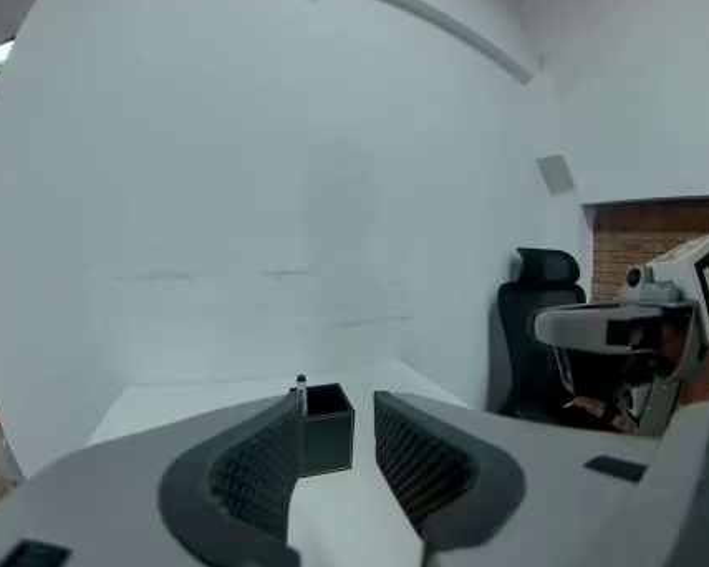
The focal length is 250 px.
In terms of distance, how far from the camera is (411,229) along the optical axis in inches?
29.68

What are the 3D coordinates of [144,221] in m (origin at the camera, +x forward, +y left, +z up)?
(0.449, 0.473, 0.139)

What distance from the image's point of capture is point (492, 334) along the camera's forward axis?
0.987 m

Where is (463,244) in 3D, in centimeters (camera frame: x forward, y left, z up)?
(85.6, -38.8, 13.7)

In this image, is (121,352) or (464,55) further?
(464,55)

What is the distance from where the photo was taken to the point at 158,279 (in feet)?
1.562

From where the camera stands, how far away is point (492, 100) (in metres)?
0.893

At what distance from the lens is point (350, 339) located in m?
0.701

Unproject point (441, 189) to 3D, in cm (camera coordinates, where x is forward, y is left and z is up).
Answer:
(79.2, -29.5, 31.3)

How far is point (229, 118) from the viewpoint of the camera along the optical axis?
498 millimetres

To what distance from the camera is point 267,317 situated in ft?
1.956

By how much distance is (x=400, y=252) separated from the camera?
743 millimetres

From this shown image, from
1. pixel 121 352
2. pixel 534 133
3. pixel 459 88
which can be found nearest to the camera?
pixel 121 352

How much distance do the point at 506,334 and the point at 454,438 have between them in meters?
0.976

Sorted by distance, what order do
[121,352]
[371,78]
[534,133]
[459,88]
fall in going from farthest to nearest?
[534,133] → [459,88] → [371,78] → [121,352]

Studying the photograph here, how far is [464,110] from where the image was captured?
81.9cm

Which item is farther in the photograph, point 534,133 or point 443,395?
point 534,133

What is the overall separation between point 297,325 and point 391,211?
1.383 ft

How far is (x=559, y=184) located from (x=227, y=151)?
1.482m

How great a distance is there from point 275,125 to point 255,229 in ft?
0.909

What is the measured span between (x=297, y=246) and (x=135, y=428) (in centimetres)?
53.3

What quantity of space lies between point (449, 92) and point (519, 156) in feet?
1.568

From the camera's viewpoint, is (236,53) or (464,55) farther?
(464,55)
